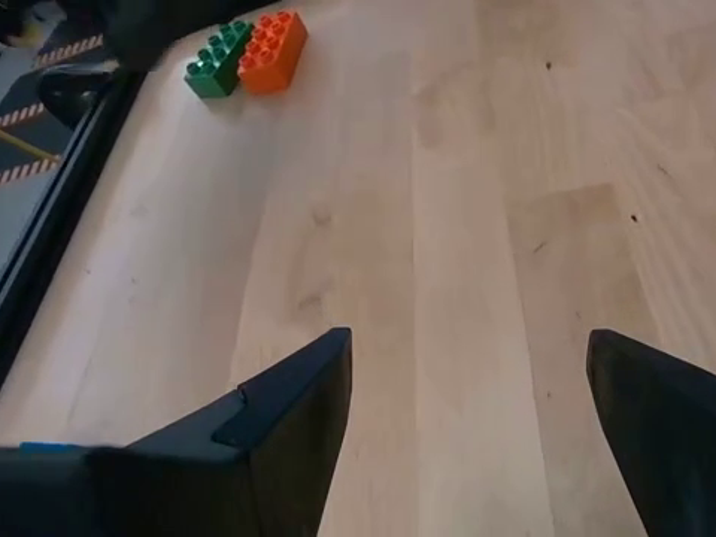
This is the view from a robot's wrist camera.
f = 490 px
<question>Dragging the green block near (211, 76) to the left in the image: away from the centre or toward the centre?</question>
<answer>away from the centre</answer>
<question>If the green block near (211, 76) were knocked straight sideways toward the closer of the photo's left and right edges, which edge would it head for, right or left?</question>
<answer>left</answer>
